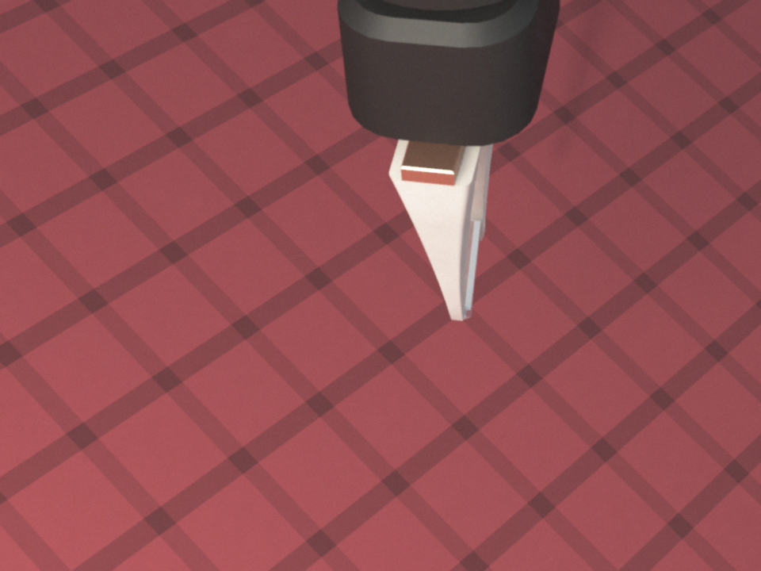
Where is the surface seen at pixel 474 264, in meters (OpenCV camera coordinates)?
(0.033, -0.007, 0.626)

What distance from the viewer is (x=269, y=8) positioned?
838 mm

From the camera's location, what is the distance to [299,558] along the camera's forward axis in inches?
26.55

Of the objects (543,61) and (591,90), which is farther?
(591,90)

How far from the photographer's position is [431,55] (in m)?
0.497

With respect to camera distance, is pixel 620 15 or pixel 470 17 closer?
pixel 470 17

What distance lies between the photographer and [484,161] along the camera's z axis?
0.607 meters

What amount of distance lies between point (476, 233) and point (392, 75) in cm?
13.0

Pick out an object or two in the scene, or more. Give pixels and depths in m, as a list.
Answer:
- hex key [471, 265]: 0.626 m

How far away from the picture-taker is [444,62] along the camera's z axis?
0.498 m

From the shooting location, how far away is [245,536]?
2.206 feet

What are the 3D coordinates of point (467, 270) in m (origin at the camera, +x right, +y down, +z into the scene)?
(0.030, -0.005, 0.626)

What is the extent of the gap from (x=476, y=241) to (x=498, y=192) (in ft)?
0.641

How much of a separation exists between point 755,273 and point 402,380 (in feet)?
0.663

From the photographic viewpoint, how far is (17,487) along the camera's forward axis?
0.653 meters

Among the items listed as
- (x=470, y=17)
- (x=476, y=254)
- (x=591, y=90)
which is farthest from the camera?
(x=591, y=90)

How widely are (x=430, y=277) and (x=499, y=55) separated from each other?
0.286m

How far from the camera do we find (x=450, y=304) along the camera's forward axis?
23.63 inches
